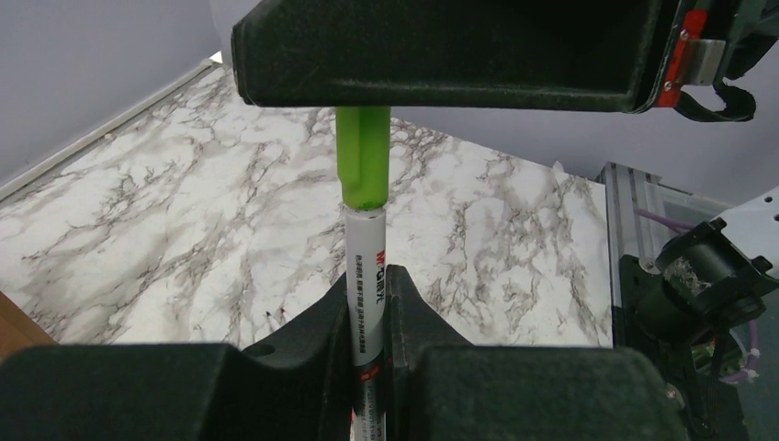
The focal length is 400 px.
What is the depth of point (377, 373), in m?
0.110
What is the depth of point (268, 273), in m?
0.443
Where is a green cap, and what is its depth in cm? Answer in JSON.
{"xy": [361, 121], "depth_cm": 8.2}
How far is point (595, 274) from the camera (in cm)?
51.1
